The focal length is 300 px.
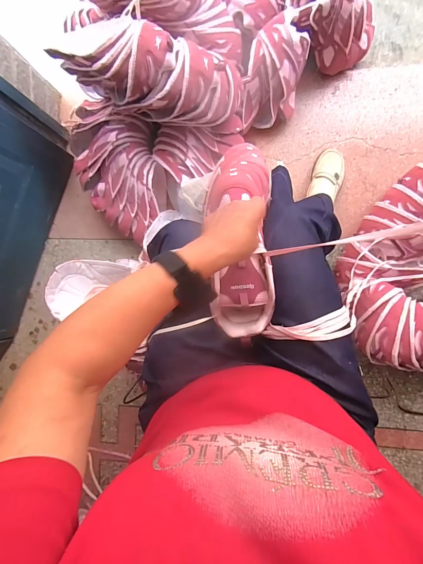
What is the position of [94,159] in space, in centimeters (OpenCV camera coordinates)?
(-33.2, -34.6, 85.6)

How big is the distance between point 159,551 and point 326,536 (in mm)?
93

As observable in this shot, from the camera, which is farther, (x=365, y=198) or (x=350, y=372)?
(x=365, y=198)

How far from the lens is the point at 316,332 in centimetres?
44.2

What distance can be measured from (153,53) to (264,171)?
0.38 meters

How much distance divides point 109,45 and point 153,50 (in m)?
0.09

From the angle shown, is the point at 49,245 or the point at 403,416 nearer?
the point at 403,416

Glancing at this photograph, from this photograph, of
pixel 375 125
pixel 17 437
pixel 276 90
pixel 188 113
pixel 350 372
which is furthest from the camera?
pixel 375 125

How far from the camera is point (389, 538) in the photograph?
170 mm

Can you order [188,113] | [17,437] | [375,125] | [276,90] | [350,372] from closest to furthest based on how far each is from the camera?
[17,437]
[350,372]
[188,113]
[276,90]
[375,125]

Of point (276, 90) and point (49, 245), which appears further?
point (49, 245)

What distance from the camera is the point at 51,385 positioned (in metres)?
0.24

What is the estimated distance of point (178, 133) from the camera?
0.84 meters

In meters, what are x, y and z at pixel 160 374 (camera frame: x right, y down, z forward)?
(-0.083, 0.152, 0.497)

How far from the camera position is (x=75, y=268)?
0.59 meters

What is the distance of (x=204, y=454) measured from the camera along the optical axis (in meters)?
0.22

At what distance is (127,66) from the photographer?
65.1cm

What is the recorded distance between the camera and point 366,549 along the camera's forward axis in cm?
16.5

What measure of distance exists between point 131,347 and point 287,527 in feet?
0.61

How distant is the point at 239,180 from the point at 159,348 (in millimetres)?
299

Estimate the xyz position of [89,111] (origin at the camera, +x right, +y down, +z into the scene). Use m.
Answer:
(-0.380, -0.531, 0.942)

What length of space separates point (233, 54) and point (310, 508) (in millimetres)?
1015

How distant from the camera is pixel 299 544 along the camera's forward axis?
166mm
